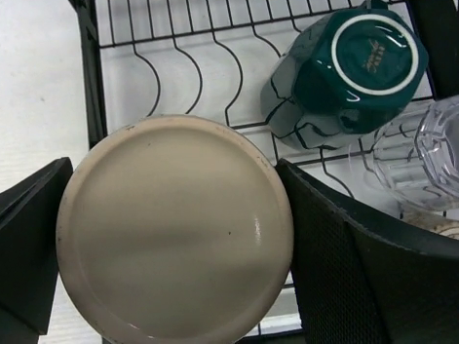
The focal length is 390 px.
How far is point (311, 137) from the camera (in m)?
0.265
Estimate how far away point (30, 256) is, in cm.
10.1
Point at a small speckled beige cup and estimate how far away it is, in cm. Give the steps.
Pixel: (173, 227)
Edges: (57, 229), (291, 229)
Size in the image = 291 - 57 = 234 px
Real size ≈ 6.7 cm
Depth = focal length × real size / size in the image = 390 × 6.7 / 234 = 11.2 cm
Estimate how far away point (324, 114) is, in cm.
22.4
